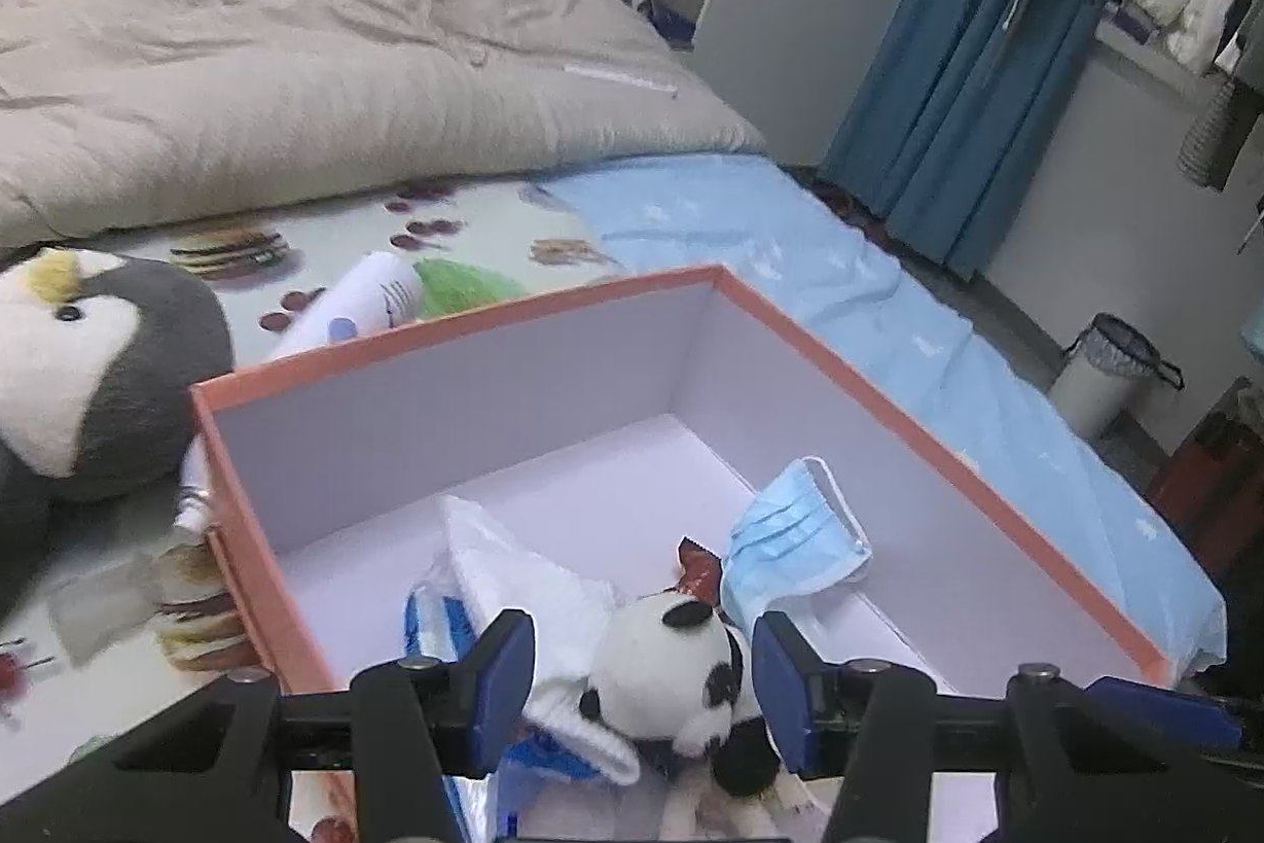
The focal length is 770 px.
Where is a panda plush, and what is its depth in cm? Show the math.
Position in the image: (673, 669)
Edges: (669, 751), (725, 624)
Apparent span = √((725 − 669)² + (751 − 624)²) = 139 px
Actual span ≈ 5.1 cm
Distance = focal length × actual span ÷ apparent span = 770 × 5.1 ÷ 139 = 28.3 cm
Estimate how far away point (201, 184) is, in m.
0.486
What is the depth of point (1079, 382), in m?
1.829
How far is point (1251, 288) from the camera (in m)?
1.542
